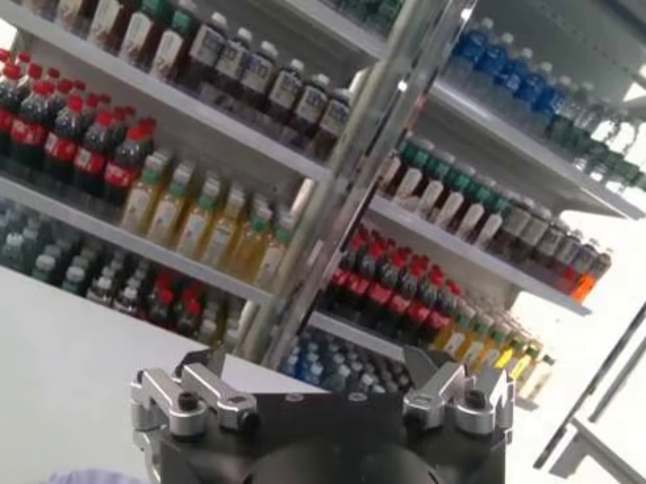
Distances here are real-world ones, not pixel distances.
Q: Estimate the distance that separates the spot at 19,463 and the spot at 497,334.
A: 132.4 centimetres
Q: Estimate the distance that separates the spot at 70,243 and the spot at 30,154.
A: 28.9 centimetres
Q: Estimate the distance that separates the spot at 21,24 and the spot at 291,274.
A: 82.2 centimetres
Q: Out of the spot at 19,463 and the spot at 70,243, which one is the farther away?
A: The spot at 70,243
Q: Which one's further back, the spot at 497,334 or the spot at 30,154?
A: The spot at 497,334
Q: I need to know which of the spot at 325,336 and the spot at 21,24 is farther from the camera.
A: The spot at 325,336
